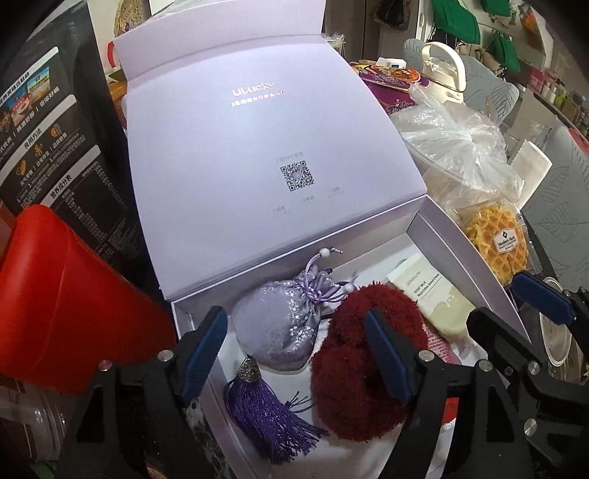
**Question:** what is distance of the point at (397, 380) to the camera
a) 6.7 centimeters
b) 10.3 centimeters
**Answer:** a)

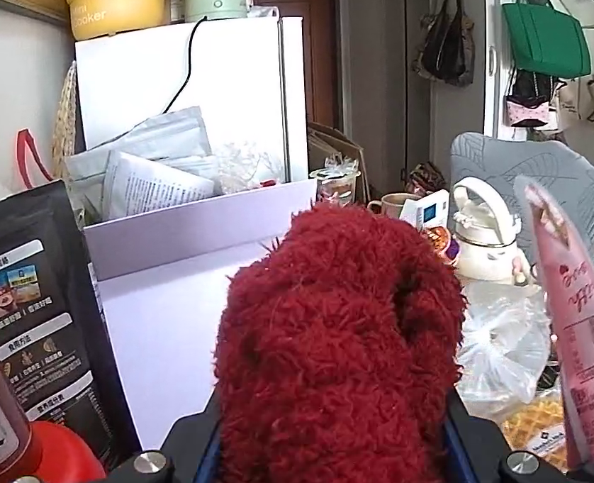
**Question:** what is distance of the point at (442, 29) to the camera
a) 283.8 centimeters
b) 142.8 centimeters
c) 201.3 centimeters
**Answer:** c)

